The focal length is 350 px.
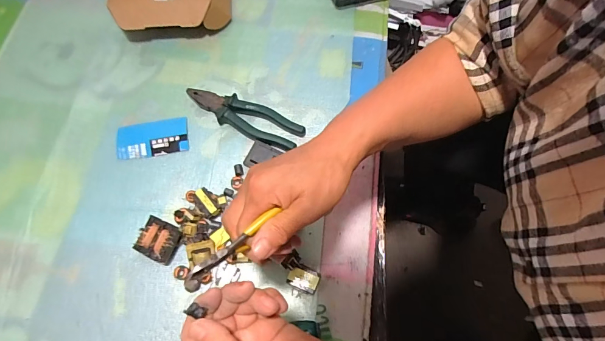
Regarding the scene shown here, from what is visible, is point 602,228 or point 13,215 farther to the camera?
point 13,215

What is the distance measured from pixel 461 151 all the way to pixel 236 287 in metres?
0.316

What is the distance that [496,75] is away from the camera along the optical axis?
31.6 centimetres

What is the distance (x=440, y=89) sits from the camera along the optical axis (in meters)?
0.314

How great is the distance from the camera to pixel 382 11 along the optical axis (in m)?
0.634

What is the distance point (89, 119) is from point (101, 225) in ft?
0.575

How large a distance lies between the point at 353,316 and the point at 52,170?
487 millimetres

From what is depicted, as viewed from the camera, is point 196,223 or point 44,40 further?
point 44,40

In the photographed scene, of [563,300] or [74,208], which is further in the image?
[74,208]

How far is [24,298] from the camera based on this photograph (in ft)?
1.504

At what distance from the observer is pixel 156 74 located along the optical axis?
0.577 metres

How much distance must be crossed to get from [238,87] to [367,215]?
0.291 meters

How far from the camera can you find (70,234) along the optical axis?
49.0 cm

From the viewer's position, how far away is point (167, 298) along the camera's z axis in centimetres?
45.9

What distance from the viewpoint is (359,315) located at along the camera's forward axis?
456mm

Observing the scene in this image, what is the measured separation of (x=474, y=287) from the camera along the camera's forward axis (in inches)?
28.97

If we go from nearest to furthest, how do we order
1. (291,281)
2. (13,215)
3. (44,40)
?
(291,281)
(13,215)
(44,40)

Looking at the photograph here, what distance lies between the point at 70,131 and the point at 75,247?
0.600ft

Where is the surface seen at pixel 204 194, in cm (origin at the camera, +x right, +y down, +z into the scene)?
(-13.6, 3.3, 48.2)

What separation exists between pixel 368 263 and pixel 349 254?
2.9 centimetres

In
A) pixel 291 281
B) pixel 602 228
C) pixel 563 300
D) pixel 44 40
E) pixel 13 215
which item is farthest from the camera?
pixel 44 40

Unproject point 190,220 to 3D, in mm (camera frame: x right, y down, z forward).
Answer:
(-155, 69, 479)

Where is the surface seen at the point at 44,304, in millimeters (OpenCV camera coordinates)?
(-338, 175, 455)
